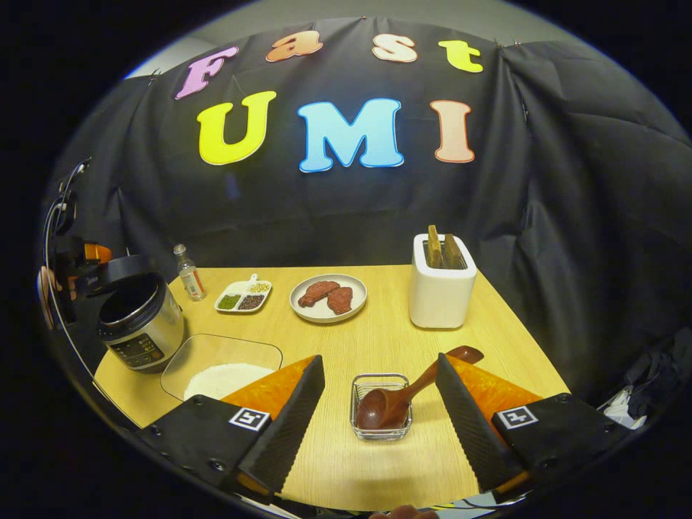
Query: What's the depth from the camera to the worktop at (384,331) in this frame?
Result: 469 mm.
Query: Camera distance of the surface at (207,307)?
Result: 610 mm.
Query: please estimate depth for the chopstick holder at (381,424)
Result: 203 mm.
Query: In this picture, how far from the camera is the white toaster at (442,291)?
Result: 406 mm.
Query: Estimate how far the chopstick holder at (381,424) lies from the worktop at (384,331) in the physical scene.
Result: 274 mm.
